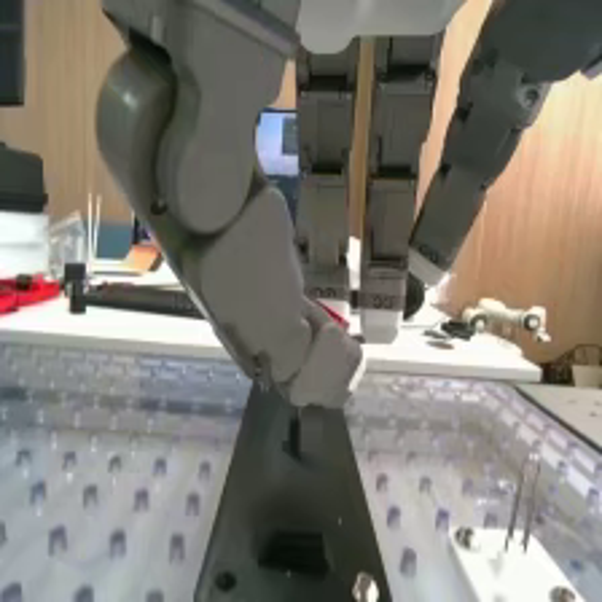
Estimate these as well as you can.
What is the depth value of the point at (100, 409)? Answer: 26 centimeters.
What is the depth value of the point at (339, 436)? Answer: 23 centimeters.
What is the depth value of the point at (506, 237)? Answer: 264 centimeters.
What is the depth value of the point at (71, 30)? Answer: 258 centimeters.
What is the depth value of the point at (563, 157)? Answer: 262 centimeters.
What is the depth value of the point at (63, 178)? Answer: 266 centimeters.
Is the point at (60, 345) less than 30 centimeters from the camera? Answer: No.
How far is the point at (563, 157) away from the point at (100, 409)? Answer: 320 centimeters.
